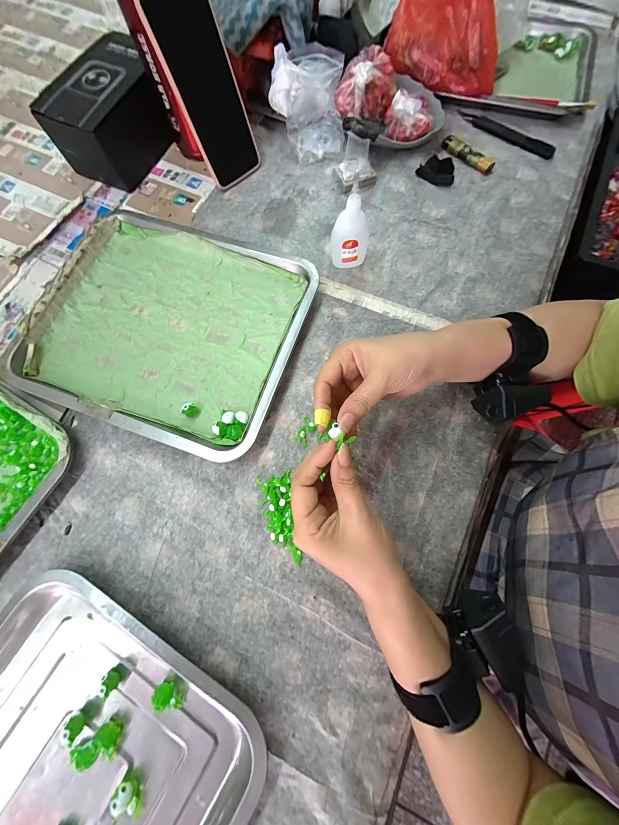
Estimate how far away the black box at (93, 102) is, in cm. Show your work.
Edge pixels: (71, 62), (151, 169)
Actual size ≈ 18.7 cm
Size in the image = √((151 - 71)² + (169 - 62)²) = 134 px
Focal length ≈ 270 px
Depth = focal length × actual size / size in the image = 270 × 18.7 / 134 = 37.7 cm
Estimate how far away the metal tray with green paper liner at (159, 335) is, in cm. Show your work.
Edge pixels: (48, 284), (284, 370)
Actual size ≈ 30.1 cm
Size in the image = √((284 - 48)² + (370 - 284)²) = 251 px
Depth = focal length × actual size / size in the image = 270 × 30.1 / 251 = 32.4 cm
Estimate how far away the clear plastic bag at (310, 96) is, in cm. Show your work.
Edge pixels: (309, 45), (308, 163)
Actual size ≈ 16.7 cm
Size in the image = √((309 - 308)² + (163 - 45)²) = 118 px
Depth = focal length × actual size / size in the image = 270 × 16.7 / 118 = 38.2 cm
